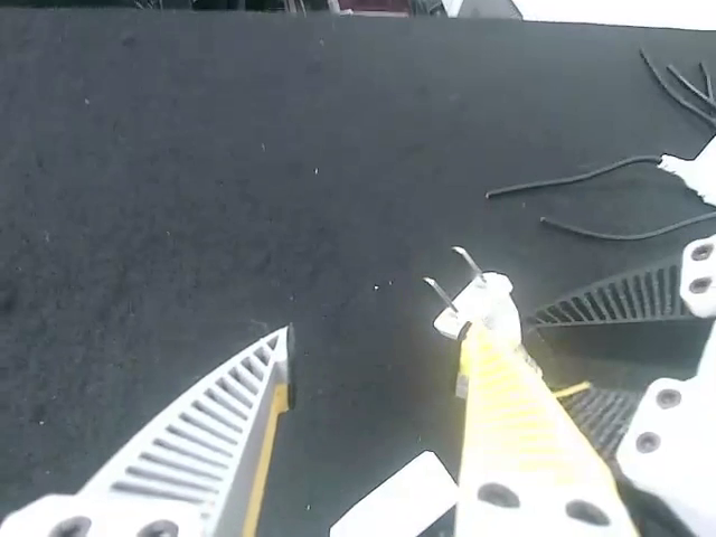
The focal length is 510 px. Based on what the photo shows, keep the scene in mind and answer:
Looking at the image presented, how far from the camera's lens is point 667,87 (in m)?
0.424

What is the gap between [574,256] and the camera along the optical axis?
306mm

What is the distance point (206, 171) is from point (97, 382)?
0.135 meters

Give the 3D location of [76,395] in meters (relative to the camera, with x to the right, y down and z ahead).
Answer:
(-0.114, 0.057, 0.218)

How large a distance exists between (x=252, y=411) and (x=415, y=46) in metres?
0.384

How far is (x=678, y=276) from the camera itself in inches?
5.68

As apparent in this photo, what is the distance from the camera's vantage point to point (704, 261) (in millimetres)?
139

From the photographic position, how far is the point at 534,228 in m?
0.315

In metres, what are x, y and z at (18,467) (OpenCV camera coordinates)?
(-0.127, 0.081, 0.198)

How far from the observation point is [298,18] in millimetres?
412

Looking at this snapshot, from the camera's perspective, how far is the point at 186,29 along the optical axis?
383mm

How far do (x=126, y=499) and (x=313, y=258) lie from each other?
20.9 cm

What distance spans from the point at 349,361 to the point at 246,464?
0.161 m

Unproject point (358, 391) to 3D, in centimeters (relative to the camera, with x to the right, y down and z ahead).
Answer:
(0.7, 6.1, 23.8)

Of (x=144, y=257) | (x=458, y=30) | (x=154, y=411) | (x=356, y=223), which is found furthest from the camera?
(x=458, y=30)

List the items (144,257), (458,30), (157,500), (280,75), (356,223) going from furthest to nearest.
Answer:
1. (458,30)
2. (280,75)
3. (356,223)
4. (144,257)
5. (157,500)

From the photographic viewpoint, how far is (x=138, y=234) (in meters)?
0.270

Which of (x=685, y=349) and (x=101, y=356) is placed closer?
(x=685, y=349)

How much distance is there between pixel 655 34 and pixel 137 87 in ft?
1.525

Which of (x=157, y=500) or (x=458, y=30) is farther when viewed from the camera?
(x=458, y=30)

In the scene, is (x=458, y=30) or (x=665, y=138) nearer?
(x=665, y=138)

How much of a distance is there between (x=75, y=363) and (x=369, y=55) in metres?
0.301

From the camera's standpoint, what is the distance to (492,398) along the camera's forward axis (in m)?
0.091
